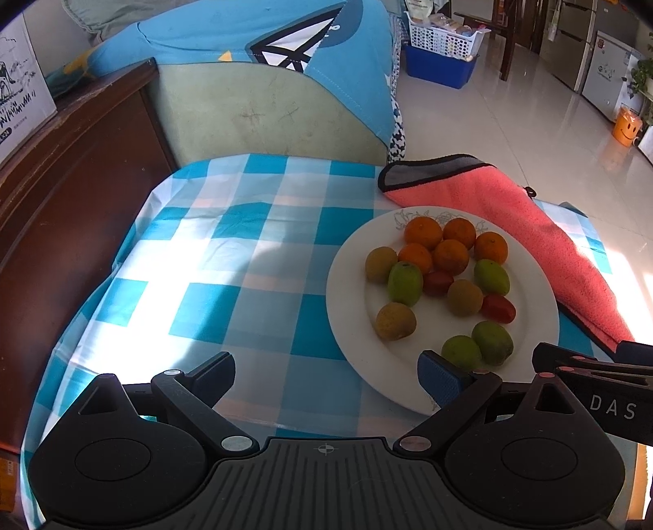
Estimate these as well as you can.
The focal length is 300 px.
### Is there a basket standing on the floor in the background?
Yes

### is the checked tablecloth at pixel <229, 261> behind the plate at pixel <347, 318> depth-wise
Yes.

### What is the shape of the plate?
Round

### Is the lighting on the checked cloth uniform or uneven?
Uneven, with bright patches and shadows

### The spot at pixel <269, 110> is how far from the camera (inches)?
Around 12.8 in.

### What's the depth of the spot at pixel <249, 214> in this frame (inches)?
Around 12.6 in.

